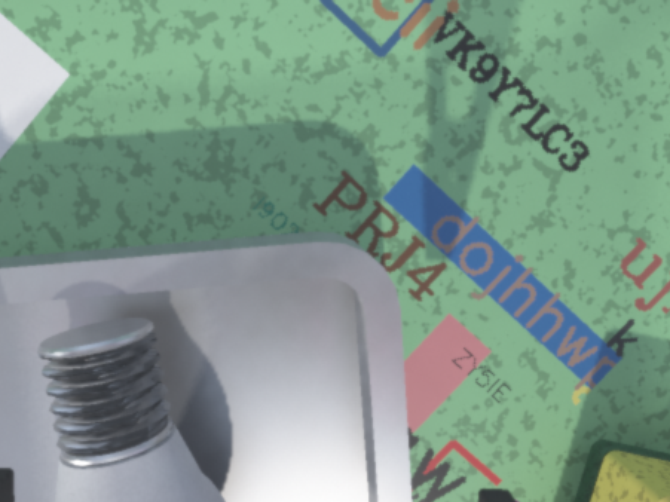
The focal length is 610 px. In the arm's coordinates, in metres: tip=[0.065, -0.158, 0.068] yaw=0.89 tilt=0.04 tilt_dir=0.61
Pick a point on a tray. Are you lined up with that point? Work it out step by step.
Tray: pixel (220, 363)
Where the gripper would land: (255, 416)
Error right in the image ≈ -0.010 m
Error up in the image ≈ 0.015 m
Image right, in the arm's axes = (cos(yaw), sin(yaw)) = (cos(0.89), sin(0.89)) = (0.629, 0.777)
Image up, in the arm's axes = (-sin(yaw), cos(yaw)) = (-0.777, 0.629)
Move = error right × image right + error up × image up = -0.010 × (0.629, 0.777) + 0.015 × (-0.777, 0.629) = (-0.018, 0.002) m
New position = tip + move = (0.065, -0.158) + (-0.018, 0.002) = (0.047, -0.156) m
Length of the move = √((-0.018)² + 0.002²) = 0.018 m
Lined up (within 0.02 m)? 0.018 < 0.02, so yes
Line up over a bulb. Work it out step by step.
Bulb: pixel (122, 440)
Where the gripper would land: (255, 416)
Error right in the image ≈ -0.026 m
Error up in the image ≈ 0.008 m (measured in the arm's xy plane; from this camera angle, the point appears below the landing spot)
Image right, in the arm's axes = (cos(yaw), sin(yaw)) = (cos(0.89), sin(0.89)) = (0.629, 0.777)
Image up, in the arm's axes = (-sin(yaw), cos(yaw)) = (-0.777, 0.629)
Move = error right × image right + error up × image up = -0.026 × (0.629, 0.777) + 0.008 × (-0.777, 0.629) = (-0.023, -0.015) m
New position = tip + move = (0.065, -0.158) + (-0.023, -0.015) = (0.042, -0.173) m
Length of the move = √((-0.023)² + (-0.015)²) = 0.027 m
Lined up to begin with (within 0.02 m)? 0.027 ≥ 0.02, so no
